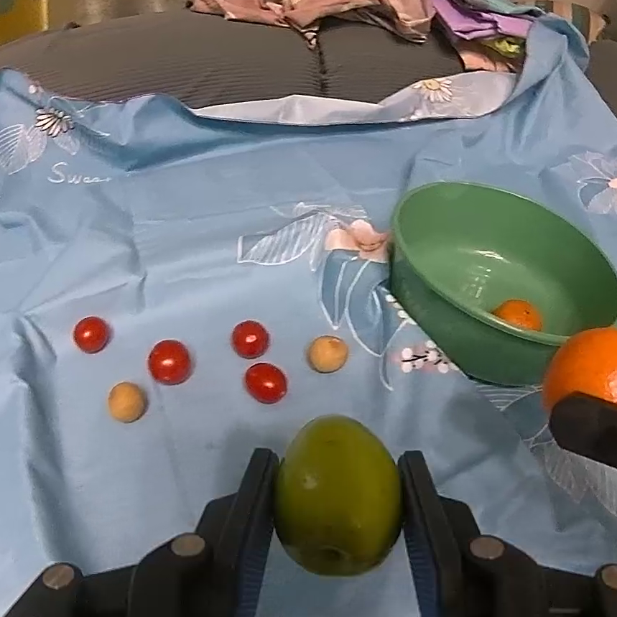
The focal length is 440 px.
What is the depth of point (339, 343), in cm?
31.0
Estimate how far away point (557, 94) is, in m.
0.645
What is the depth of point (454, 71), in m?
0.651
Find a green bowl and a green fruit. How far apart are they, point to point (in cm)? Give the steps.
Green bowl: at (471, 247), depth ≈ 41.9 cm
Green fruit: at (340, 487), depth ≈ 9.6 cm
Offset in the image plane ≈ 18.7 cm
Depth offset = 41.9 − 9.6 = 32.3 cm
Straight-line distance = √(offset in the image plane² + depth offset²) = √(18.7² + 32.3²) = 37.3 cm
